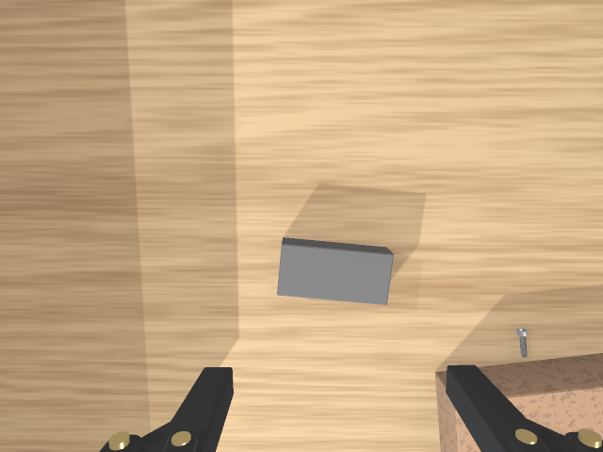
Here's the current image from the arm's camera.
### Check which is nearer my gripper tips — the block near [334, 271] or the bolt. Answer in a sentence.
That's the block.

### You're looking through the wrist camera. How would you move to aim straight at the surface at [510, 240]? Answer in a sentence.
Shift 12.4 centimeters right and 2.1 centimeters up.

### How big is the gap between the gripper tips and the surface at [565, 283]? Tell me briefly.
21.0 centimeters from the fingertips.

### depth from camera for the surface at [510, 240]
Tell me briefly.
Around 25.6 centimeters.

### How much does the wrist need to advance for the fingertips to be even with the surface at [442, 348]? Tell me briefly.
13.0 centimeters more.

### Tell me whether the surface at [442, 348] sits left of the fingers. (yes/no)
no

